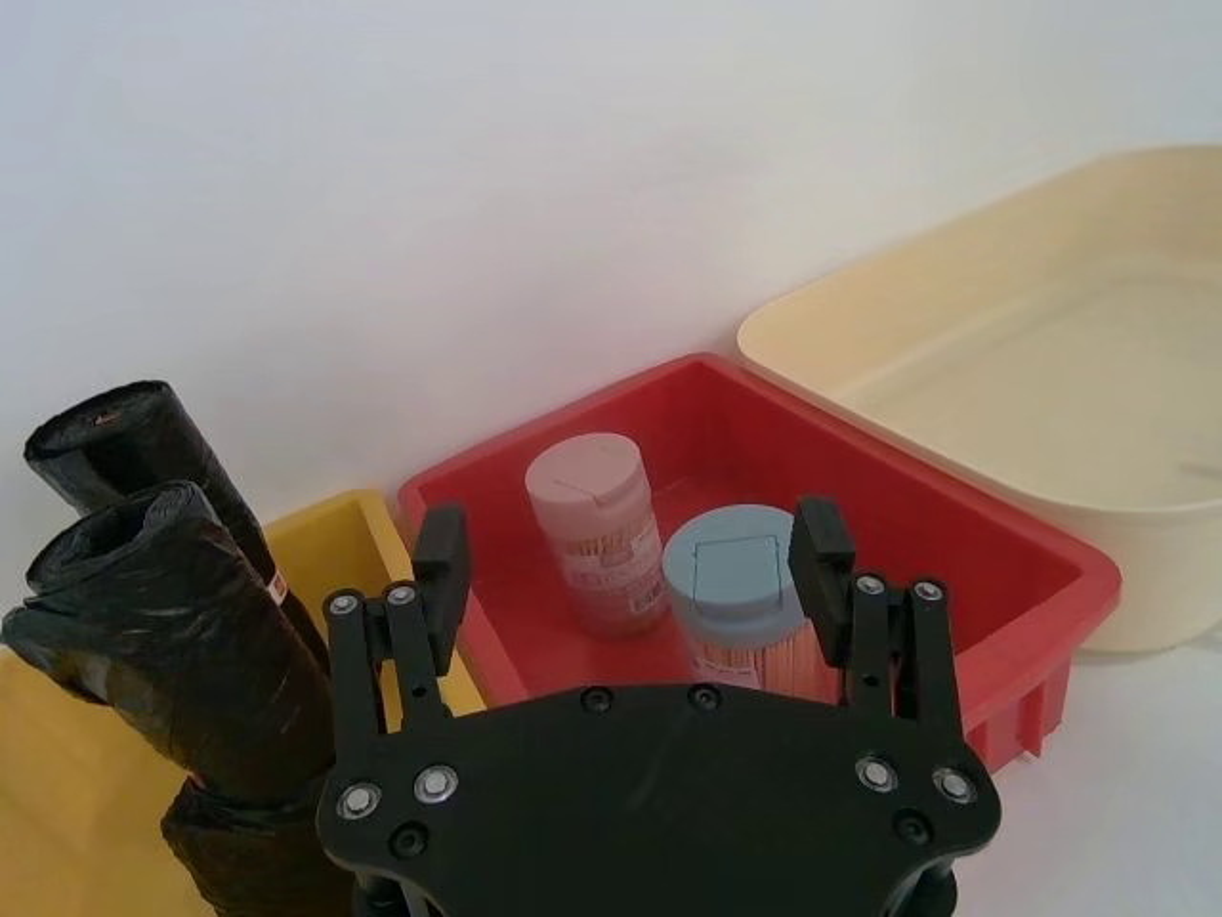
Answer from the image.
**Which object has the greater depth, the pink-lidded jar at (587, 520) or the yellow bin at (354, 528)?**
The yellow bin.

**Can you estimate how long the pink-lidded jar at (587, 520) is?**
Roughly 8.9 cm.

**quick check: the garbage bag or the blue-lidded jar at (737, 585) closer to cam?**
The garbage bag.

